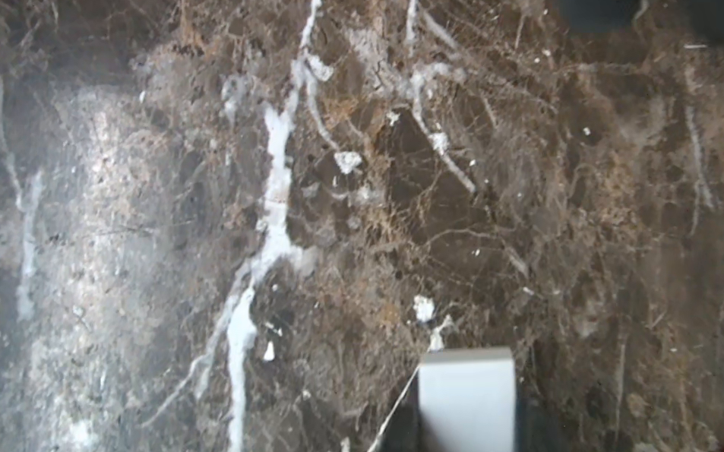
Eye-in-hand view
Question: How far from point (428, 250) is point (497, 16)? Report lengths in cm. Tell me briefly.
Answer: It's about 10.7 cm.

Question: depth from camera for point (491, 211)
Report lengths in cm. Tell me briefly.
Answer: 21.4 cm from the camera.

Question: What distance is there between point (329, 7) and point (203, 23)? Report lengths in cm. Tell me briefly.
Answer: Roughly 5.1 cm.

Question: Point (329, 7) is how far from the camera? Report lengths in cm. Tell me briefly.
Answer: Around 22.2 cm.

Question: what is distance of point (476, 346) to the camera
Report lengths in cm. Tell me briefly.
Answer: I'd estimate 20.8 cm.

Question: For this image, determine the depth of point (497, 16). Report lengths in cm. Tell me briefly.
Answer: I'd say 22.4 cm.

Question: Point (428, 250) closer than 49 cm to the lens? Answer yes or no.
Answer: yes

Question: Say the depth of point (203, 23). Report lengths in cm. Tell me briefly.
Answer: Depth: 21.9 cm.

